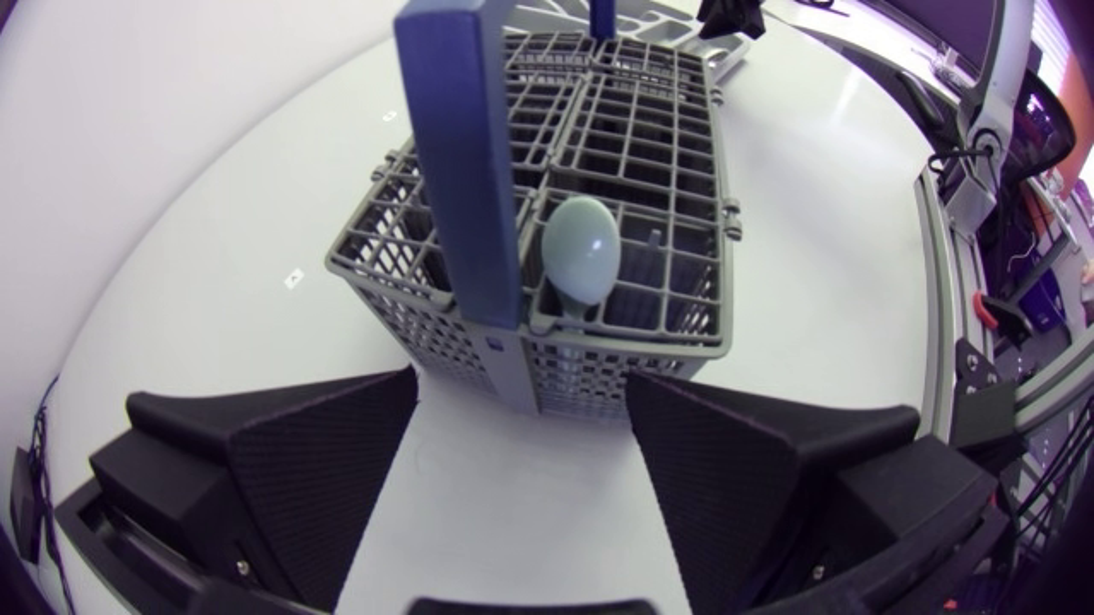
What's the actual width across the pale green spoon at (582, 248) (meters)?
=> 0.022 meters
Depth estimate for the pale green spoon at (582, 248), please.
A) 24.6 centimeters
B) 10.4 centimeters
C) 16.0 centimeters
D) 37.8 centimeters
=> B
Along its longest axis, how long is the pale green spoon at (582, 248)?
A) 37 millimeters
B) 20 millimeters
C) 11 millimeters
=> A
